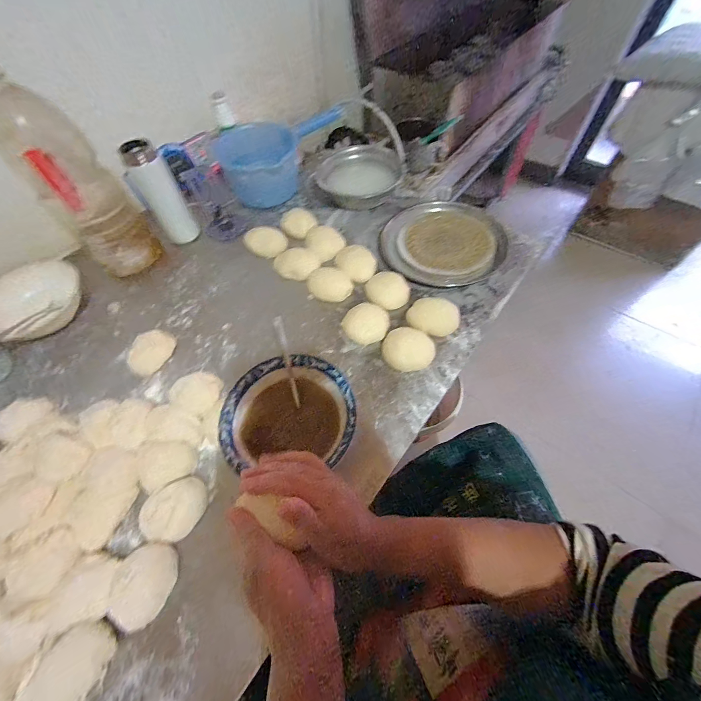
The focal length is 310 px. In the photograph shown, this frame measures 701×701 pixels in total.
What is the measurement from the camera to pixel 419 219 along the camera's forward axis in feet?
2.102

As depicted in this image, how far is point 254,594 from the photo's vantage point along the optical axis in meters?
0.254

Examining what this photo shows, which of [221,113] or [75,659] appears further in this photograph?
[221,113]

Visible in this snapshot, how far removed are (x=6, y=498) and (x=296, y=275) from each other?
49.7cm

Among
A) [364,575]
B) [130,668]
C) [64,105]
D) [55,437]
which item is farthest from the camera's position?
[64,105]

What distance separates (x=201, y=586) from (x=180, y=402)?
8.92 inches

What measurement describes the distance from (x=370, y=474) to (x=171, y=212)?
1.964ft

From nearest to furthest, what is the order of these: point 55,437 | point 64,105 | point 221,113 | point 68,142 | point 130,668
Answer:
point 130,668, point 55,437, point 68,142, point 64,105, point 221,113

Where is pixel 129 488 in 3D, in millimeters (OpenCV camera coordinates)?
(-284, 177, 403)

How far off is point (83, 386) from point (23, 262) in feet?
0.956

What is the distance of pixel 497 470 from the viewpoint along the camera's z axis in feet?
1.737

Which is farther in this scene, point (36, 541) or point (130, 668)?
point (36, 541)

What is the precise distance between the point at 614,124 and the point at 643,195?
1.131 ft

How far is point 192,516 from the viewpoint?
387 millimetres

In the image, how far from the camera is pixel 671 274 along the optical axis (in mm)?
1610

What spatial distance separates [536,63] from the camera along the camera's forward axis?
1201 millimetres

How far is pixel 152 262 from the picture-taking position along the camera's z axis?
645mm

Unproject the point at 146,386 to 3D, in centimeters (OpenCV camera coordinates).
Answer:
(-32.2, 5.6, 49.4)

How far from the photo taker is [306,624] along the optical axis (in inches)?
9.88

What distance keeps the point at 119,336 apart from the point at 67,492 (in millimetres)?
257

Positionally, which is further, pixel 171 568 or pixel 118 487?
pixel 118 487

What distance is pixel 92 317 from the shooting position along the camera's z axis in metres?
0.573

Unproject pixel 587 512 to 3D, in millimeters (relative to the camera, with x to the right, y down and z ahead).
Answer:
(904, 617, 1195)
